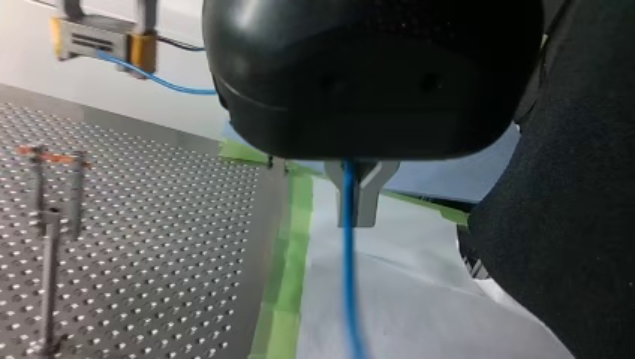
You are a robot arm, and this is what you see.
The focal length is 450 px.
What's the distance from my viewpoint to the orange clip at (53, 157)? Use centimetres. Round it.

28 centimetres.

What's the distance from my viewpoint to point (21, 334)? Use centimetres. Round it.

35 centimetres.

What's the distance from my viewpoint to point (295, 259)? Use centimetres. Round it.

54 centimetres.

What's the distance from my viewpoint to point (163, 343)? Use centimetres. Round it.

38 centimetres.

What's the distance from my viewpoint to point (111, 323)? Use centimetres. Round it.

38 centimetres.

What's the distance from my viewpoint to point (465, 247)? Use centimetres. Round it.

76 centimetres.

